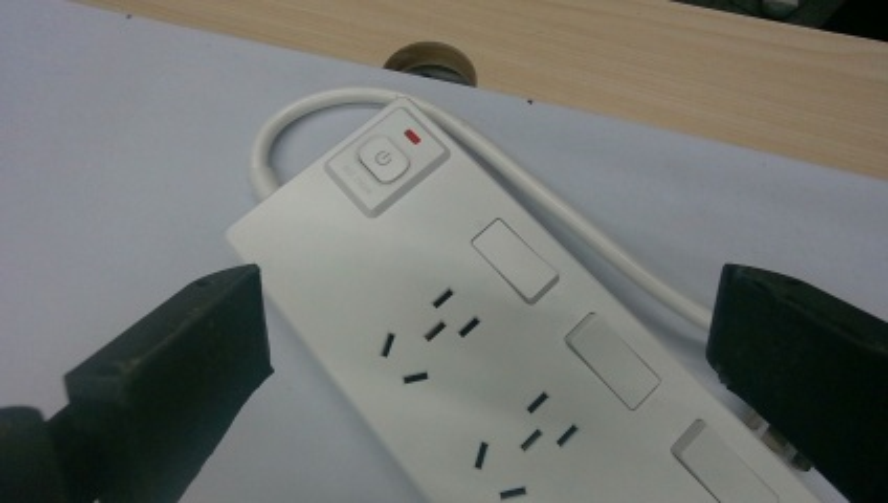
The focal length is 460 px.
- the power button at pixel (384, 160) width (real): 12mm
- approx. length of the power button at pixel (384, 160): 18mm
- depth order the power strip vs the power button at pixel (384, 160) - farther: The power button
